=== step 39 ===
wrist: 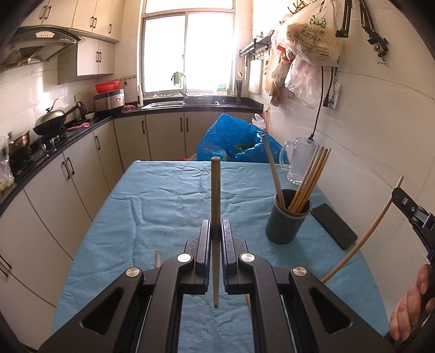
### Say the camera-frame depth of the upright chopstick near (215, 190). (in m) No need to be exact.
about 0.10 m

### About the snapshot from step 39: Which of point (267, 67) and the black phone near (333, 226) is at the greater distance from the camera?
point (267, 67)

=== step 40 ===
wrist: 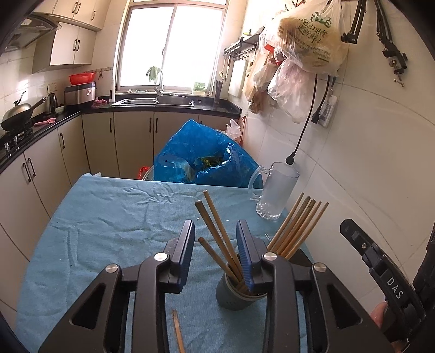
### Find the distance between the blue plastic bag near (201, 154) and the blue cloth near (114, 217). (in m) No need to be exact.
about 0.51 m

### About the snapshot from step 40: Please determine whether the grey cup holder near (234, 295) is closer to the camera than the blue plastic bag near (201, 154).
yes

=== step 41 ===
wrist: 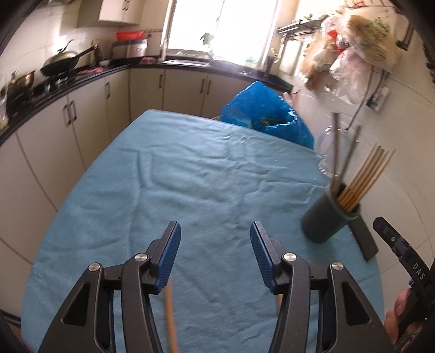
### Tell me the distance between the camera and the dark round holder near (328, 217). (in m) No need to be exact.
about 0.22 m

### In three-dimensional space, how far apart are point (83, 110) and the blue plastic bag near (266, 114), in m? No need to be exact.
about 1.11 m

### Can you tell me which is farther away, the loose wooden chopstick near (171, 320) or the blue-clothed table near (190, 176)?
the blue-clothed table

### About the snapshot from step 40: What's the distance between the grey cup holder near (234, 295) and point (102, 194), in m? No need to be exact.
about 0.43 m

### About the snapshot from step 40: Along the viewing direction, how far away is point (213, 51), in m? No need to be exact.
about 1.45 m

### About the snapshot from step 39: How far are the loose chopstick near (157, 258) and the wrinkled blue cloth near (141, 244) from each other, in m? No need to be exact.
about 0.05 m

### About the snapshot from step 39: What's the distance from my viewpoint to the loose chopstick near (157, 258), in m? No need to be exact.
about 0.29 m

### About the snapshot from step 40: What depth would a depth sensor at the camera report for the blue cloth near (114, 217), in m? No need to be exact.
about 0.36 m

